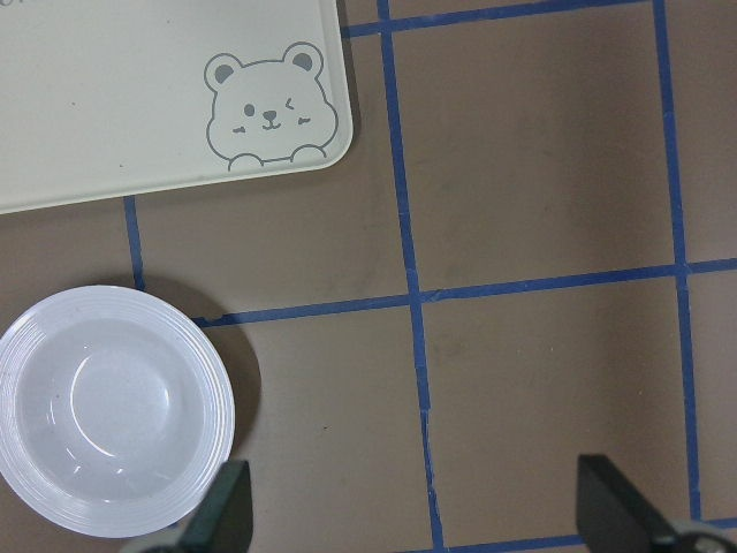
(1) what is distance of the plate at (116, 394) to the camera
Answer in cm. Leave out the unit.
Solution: 49.0
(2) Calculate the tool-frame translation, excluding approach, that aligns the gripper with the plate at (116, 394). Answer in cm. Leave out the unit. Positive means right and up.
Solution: [-24.6, -8.7]
